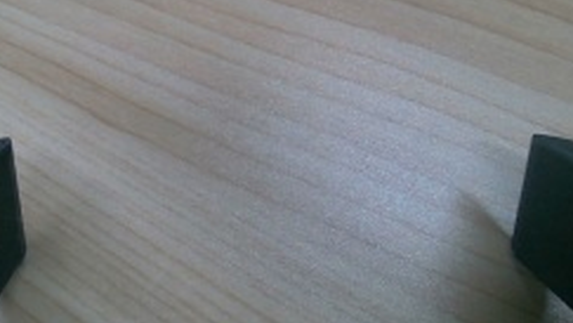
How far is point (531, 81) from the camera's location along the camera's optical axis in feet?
0.39

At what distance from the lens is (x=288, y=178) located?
0.341 feet

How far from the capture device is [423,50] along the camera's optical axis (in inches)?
4.68

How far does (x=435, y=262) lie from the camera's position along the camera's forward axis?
101 mm

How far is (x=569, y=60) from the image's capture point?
4.82 inches

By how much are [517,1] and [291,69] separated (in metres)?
0.06

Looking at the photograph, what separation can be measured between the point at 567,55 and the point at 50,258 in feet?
0.39

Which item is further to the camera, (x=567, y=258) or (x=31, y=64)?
(x=31, y=64)

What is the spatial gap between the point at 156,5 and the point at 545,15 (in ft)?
0.30

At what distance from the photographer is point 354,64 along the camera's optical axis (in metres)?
0.12

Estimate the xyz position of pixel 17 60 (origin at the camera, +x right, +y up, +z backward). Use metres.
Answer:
(-0.060, 0.023, -0.106)

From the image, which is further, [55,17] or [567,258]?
[55,17]

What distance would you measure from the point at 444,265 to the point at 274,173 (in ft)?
0.12

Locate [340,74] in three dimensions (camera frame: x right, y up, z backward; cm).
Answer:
(1.2, 1.9, -11.4)

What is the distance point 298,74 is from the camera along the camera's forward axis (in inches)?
4.45

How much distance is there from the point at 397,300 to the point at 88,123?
0.07 meters

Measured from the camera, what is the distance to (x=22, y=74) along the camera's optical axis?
10.5cm

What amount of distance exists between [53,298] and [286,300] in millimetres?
42

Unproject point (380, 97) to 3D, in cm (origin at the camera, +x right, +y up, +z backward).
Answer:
(2.0, 1.4, -11.3)

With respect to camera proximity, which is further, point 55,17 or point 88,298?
point 55,17

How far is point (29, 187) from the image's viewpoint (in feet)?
0.32
